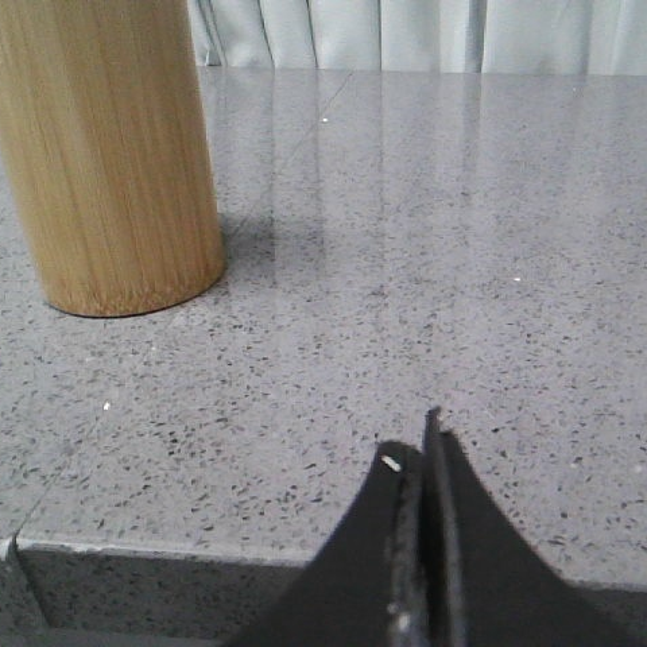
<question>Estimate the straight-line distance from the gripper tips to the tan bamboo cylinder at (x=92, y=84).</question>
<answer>7.8 in from the fingertips.</answer>
